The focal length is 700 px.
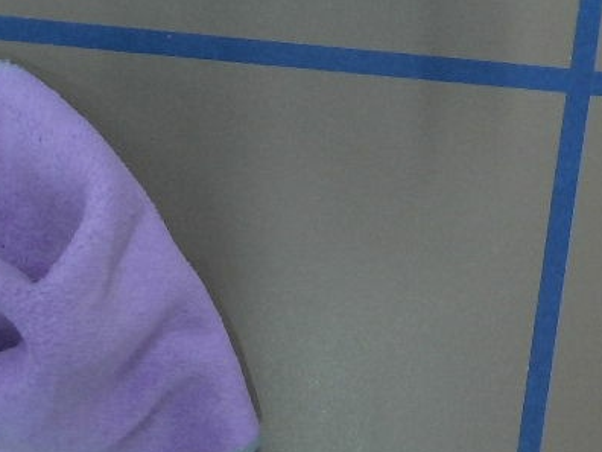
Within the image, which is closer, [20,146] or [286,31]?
[20,146]

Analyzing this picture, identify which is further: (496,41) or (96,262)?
(496,41)

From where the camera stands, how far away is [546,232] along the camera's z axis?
305 millimetres

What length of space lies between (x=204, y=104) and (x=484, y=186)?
12.4 cm

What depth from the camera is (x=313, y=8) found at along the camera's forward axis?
29.3 cm

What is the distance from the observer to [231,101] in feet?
0.974

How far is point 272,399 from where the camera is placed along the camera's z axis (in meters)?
0.313

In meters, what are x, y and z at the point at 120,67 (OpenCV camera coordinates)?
(-0.076, -0.067, 0.295)

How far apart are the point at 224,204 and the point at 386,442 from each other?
0.419 feet

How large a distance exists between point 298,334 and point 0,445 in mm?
126

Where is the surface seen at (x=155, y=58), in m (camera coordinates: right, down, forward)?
(-0.061, -0.071, 0.294)

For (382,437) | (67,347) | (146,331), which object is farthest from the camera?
(382,437)

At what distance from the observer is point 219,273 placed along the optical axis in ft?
1.002

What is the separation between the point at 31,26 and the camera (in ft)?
0.957

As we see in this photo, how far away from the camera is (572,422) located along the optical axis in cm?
31.6

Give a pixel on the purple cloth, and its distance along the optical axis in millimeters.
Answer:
(61, 356), 227 millimeters

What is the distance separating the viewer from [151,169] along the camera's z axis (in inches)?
11.81

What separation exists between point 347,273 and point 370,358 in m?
0.039
